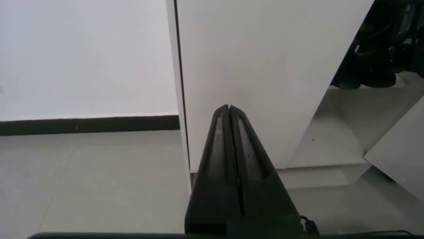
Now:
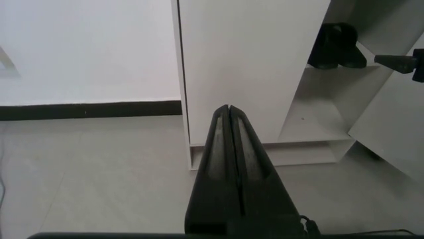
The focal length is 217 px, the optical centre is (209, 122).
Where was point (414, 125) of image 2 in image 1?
out of view
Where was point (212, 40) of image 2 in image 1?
[217, 64]
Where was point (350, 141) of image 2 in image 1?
[366, 166]
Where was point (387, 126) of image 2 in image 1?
[414, 156]
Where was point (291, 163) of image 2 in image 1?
[300, 187]
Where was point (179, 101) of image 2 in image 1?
[178, 115]
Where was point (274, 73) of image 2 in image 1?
[289, 100]
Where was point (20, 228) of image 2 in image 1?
out of view
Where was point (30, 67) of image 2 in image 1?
[13, 80]
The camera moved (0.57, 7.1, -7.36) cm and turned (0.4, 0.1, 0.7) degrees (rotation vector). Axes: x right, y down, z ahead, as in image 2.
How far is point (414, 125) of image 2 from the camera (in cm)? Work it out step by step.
Match in image 1: out of view, so can't triangulate
Depth by eye ≈ 53.8 cm
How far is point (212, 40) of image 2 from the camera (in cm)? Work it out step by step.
Match in image 1: (217, 64)
Lens distortion: small
Without the rotation = (217, 64) rotated by (-0.4, -0.1, -0.7) degrees = (216, 66)
Shift in y = 66 - 40 = 26 px
Pixels from centre = 66 - 122 = -56 px
Depth = (focal length × move down - pixels from centre × move ahead) / shift = (217 × 7.1 - (-56) × (-7.36)) / 26 = (1540.7 - 412.16) / 26 = 1128.54 / 26 = 43.4 cm
